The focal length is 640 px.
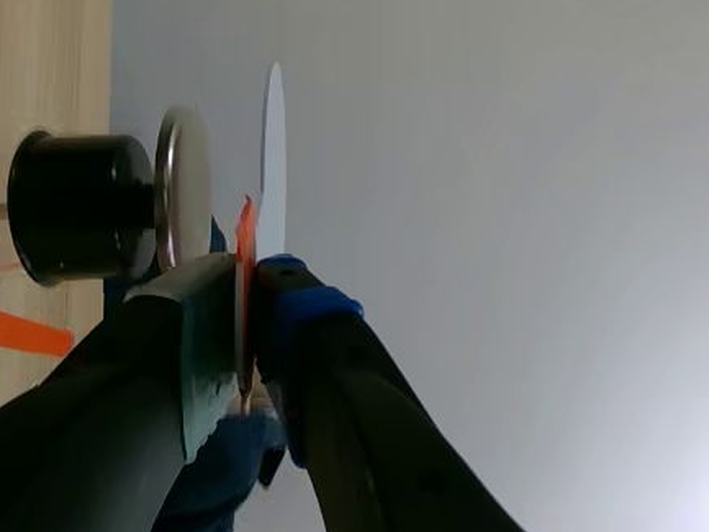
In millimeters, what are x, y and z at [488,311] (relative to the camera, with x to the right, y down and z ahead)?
(224, 77, 1097)

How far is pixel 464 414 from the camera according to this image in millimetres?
1212

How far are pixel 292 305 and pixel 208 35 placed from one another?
0.781 m

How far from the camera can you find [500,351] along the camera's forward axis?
1142mm

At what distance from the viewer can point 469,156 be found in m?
0.944

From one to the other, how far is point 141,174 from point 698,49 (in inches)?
37.70

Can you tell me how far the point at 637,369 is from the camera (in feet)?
3.950

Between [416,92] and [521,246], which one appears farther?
[521,246]

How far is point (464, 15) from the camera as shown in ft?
2.752

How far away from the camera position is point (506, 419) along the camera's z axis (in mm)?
1231

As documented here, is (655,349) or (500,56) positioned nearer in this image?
(500,56)

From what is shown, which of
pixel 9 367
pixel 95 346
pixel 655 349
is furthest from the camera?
pixel 655 349

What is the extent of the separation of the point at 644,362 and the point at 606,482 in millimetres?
321

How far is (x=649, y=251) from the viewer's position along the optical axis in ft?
3.510

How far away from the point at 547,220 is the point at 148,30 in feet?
2.115

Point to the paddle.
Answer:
(270, 161)

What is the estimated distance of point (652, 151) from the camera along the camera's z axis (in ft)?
3.209

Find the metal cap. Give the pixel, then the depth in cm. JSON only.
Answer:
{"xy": [182, 187], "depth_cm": 14.9}

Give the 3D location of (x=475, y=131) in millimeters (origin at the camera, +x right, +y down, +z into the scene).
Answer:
(171, -192, 926)
